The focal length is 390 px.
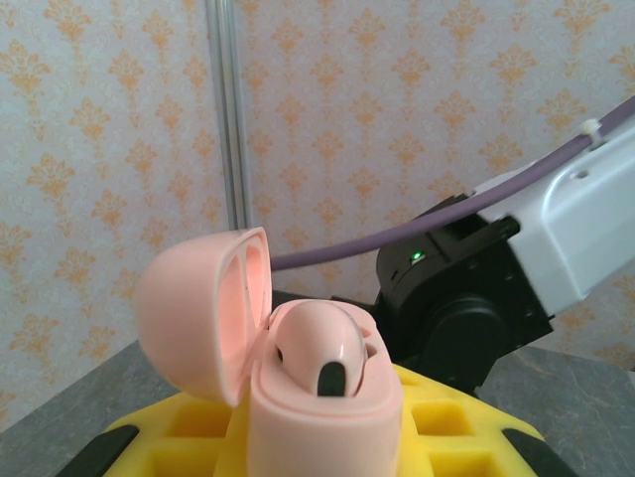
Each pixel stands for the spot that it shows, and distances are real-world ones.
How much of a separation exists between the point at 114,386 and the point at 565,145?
1.922 ft

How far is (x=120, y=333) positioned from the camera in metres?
0.610

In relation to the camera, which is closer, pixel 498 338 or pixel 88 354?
pixel 498 338

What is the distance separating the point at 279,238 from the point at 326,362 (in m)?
0.766

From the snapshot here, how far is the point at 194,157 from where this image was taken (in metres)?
0.707

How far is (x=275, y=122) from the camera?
0.730m

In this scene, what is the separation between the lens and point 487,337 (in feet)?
0.529

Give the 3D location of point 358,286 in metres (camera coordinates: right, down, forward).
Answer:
(0.091, 0.093, 0.773)

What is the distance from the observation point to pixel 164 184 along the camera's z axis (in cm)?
65.1

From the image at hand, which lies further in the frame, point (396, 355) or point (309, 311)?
point (396, 355)

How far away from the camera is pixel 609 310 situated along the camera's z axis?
0.593 meters

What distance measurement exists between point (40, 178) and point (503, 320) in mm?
528

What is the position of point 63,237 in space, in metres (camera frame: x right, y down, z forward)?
(-0.327, -0.003, 0.509)

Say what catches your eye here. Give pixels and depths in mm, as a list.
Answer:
- pink case (327,417): 49 mm

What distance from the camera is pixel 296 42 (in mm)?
661

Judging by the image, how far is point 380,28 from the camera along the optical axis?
599 mm

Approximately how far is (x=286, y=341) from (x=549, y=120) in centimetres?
61.8
